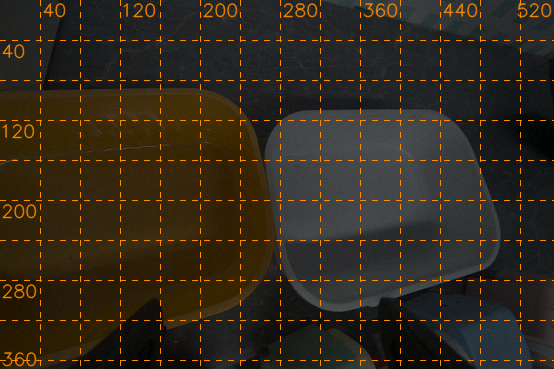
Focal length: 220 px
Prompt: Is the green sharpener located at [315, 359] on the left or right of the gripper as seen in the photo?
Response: right

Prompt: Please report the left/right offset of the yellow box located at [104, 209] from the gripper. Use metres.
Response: left 0.149

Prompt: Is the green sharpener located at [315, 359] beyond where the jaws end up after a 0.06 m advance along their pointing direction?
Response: No

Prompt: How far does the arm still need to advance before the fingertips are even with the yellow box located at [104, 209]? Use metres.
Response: 0.109

